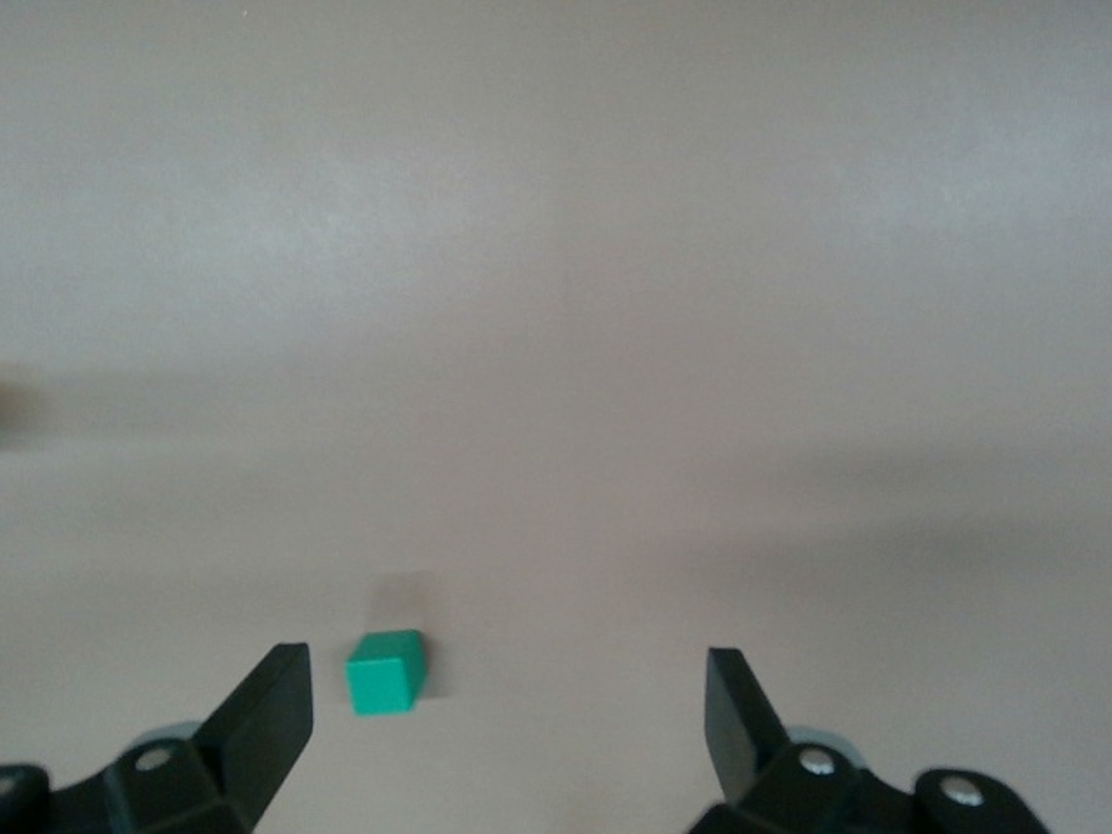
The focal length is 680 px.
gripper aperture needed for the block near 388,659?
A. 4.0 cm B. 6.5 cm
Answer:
B.
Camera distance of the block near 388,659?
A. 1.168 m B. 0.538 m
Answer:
B.
